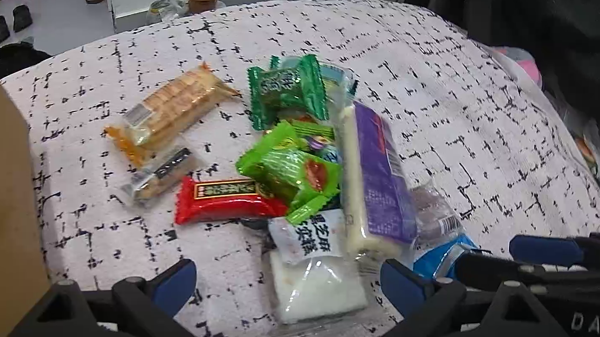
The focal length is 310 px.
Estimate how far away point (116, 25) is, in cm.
100.0
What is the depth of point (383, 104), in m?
0.271
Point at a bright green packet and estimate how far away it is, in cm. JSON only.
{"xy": [300, 178], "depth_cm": 16.9}
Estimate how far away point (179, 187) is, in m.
0.203
